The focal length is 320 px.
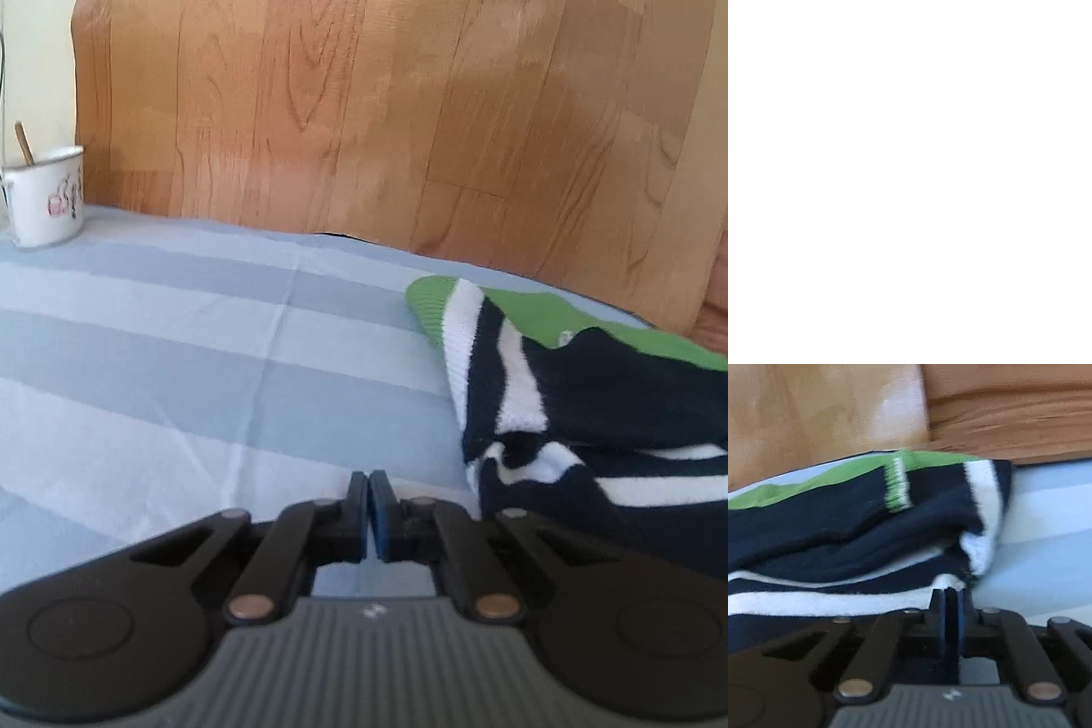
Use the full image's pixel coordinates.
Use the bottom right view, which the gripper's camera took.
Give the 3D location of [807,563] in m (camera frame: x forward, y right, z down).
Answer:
(0.202, -0.068, 0.012)

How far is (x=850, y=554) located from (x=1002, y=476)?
0.132 m

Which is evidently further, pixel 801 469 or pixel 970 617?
pixel 801 469

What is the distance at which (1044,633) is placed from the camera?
0.085 m

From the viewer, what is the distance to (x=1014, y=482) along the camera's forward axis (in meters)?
0.250

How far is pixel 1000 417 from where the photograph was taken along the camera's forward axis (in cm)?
35.5

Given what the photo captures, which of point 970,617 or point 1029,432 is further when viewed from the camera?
point 1029,432

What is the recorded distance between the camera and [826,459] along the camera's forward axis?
1.431ft

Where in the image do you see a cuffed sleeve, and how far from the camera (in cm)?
(897,484), 24.4 cm

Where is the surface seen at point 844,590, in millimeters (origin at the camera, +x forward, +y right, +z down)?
(183, -39, 26)

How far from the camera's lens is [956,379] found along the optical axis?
345mm

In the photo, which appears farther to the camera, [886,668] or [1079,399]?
[1079,399]

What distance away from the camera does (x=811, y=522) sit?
239 mm

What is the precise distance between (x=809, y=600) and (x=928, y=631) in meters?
0.105

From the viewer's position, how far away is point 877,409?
1.246ft

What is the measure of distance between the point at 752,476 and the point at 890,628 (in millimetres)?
463

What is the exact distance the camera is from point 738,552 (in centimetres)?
22.0

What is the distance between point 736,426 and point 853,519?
1.077 ft
